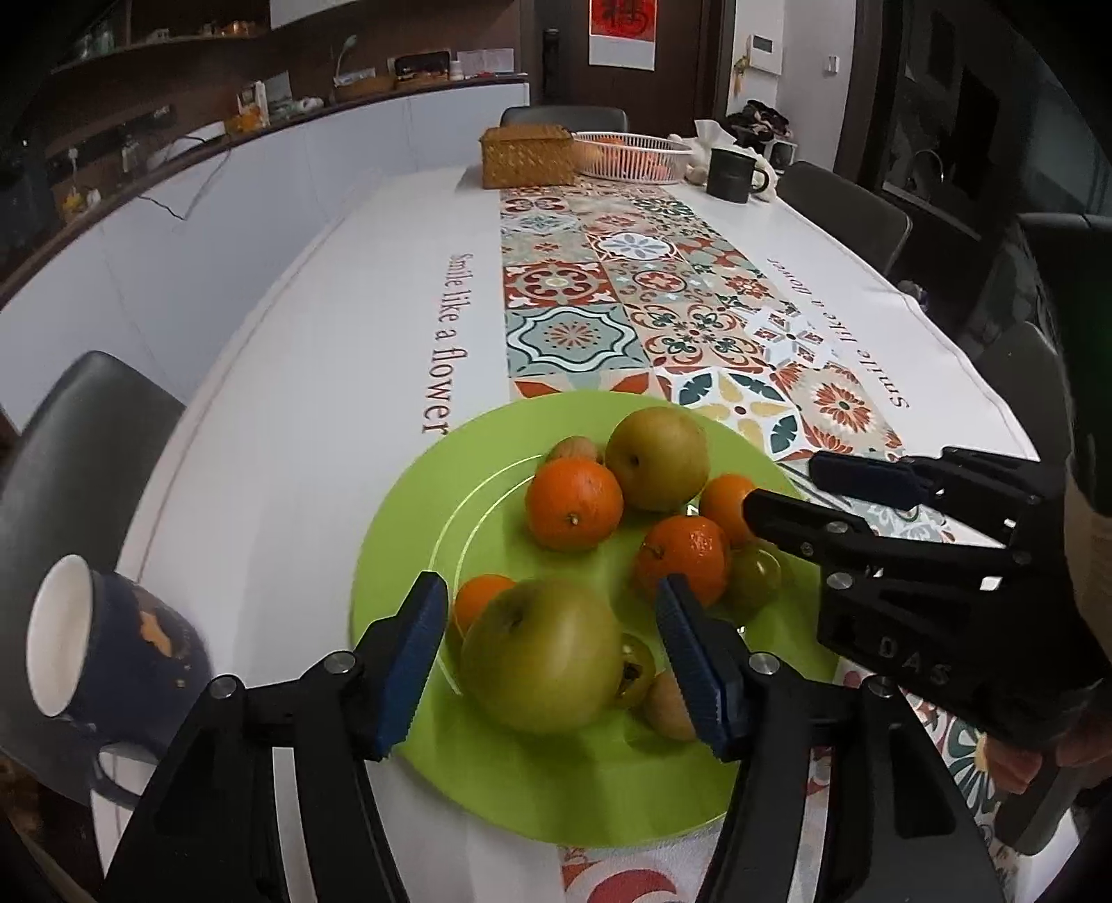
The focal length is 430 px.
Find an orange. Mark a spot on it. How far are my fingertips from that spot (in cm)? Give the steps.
Where the fingertips would meet: at (550, 584), depth: about 13.1 cm
Orange: at (574, 504), depth: about 16.8 cm
Ahead = object depth - fingertip depth = 16.8 - 13.1 = 3.7 cm
Right of the fingertips: about 0.9 cm
Down from the fingertips: about -2.2 cm
Distance = sqrt(ahead^2 + right^2 + down^2) = sqrt(3.7^2 + 0.9^2 + (-2.2)^2) = 4.4 cm
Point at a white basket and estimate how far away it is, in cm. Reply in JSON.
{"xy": [633, 157], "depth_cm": 58.8}
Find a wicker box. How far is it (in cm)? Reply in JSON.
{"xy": [529, 157], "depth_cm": 56.2}
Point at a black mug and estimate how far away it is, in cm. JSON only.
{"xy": [730, 174], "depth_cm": 57.4}
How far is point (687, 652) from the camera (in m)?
0.089
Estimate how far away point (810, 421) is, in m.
0.255
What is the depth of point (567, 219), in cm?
48.5
